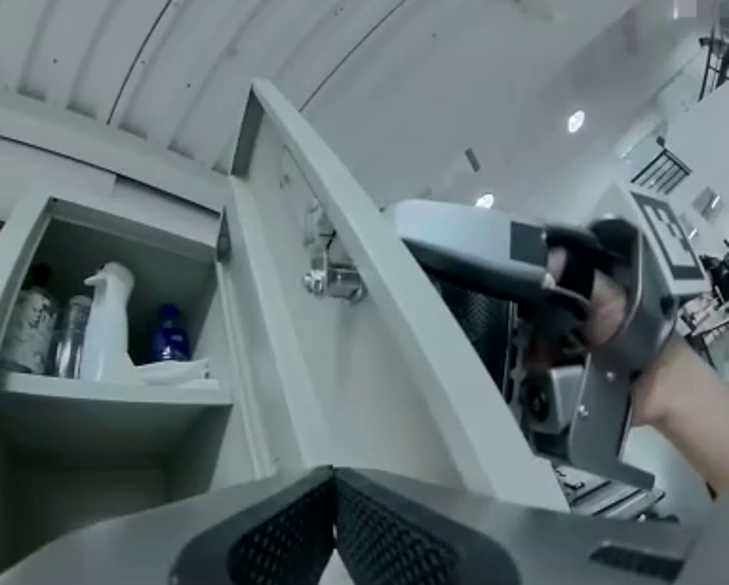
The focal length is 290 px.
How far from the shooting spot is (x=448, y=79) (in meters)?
1.367

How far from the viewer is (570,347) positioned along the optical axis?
0.423ft

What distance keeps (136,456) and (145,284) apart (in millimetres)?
293

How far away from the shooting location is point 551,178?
539.0cm

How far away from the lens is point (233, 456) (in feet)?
0.952

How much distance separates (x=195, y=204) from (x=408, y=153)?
3.917 feet

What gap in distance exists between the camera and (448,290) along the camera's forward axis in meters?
0.151

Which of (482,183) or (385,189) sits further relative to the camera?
(482,183)

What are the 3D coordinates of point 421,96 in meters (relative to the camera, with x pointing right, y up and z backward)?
(0.323, 1.056, -1.416)

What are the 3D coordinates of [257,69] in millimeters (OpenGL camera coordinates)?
(-431, 983, -1046)

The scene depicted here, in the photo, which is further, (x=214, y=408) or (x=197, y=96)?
(x=197, y=96)

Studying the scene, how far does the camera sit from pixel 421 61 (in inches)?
50.05

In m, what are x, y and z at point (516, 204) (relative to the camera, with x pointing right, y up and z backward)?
(3.355, 1.956, -6.007)

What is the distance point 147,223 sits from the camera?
32.7 cm

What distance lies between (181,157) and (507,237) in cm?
151.7

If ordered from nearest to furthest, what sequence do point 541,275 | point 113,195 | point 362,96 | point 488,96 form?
point 541,275 → point 113,195 → point 362,96 → point 488,96

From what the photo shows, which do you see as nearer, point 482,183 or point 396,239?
point 396,239

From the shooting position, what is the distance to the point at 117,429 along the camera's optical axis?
0.842 feet

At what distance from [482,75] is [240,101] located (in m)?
1.275

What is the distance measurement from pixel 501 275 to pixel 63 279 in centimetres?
54.6

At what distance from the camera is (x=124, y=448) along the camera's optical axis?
306 mm

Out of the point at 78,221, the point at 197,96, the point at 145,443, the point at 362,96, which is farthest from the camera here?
the point at 362,96

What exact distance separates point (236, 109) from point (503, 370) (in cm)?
147.9
